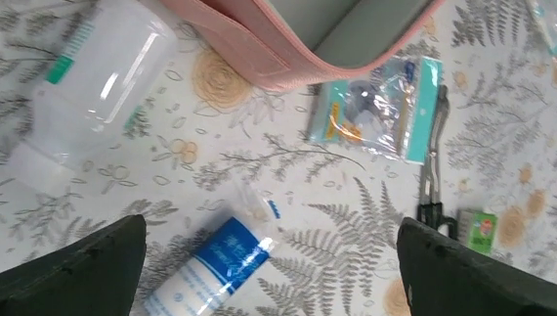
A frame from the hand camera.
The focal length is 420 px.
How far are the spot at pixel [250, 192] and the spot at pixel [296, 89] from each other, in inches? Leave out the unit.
3.0
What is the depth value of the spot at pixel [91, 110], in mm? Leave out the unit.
197
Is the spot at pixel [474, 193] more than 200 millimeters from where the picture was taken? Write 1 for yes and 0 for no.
1
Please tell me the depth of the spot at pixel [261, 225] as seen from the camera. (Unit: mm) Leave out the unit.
286
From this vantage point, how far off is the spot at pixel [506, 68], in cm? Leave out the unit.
38.7
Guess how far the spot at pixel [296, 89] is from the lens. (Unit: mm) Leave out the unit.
289
